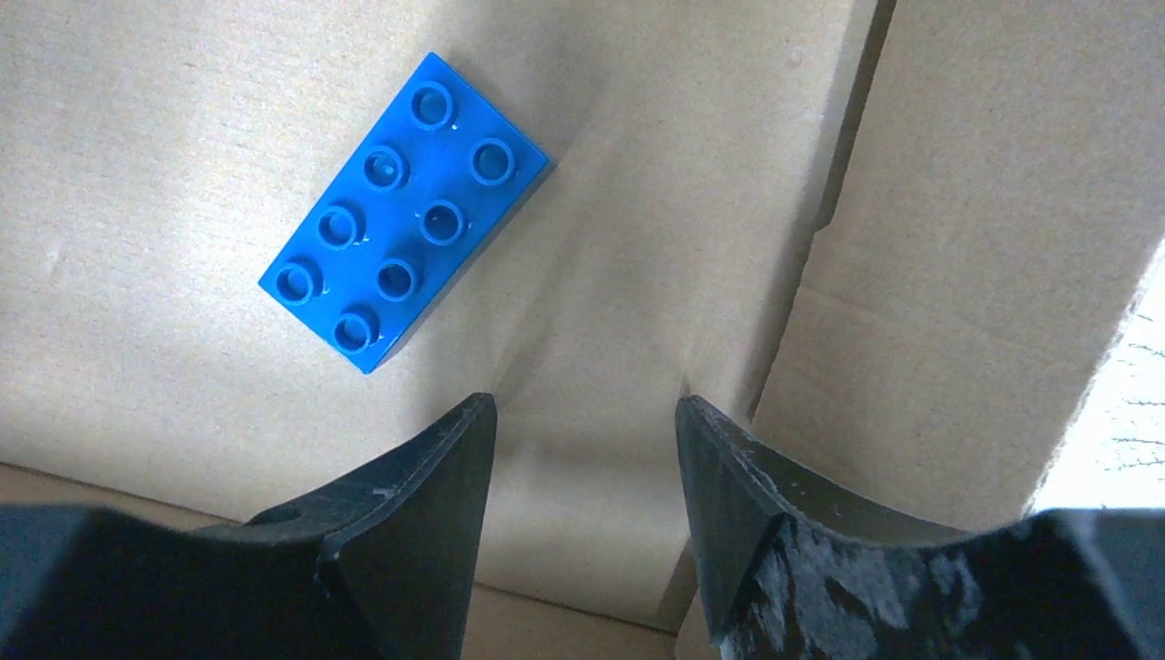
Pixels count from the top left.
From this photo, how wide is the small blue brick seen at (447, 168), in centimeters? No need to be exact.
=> 3 cm
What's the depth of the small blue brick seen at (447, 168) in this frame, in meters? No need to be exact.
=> 0.13 m
